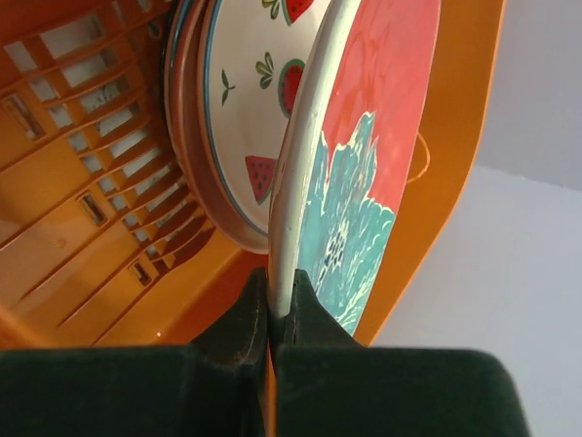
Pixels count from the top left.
depth from camera for the surface at 77,385
(A) 3.2 cm
(B) 0.8 cm
(C) 6.8 cm
(D) 1.6 cm
(A) 3.2 cm
Guess how far the surface at 113,136 is from the lens.
(A) 34.4 cm
(B) 50.4 cm
(C) 23.4 cm
(C) 23.4 cm
For the surface at 323,155 and the upright red plate at 384,116, which is farther from the camera?
(A) the surface at 323,155
(B) the upright red plate at 384,116
(B) the upright red plate at 384,116
how far away is the surface at 224,220 from the camera in this shot
(A) 3.2 cm
(B) 12.3 cm
(C) 23.9 cm
(D) 6.3 cm
(C) 23.9 cm
Work out how far the surface at 132,118 is from the camera's viewpoint.
(A) 24.4 cm
(B) 110.2 cm
(C) 51.9 cm
(A) 24.4 cm
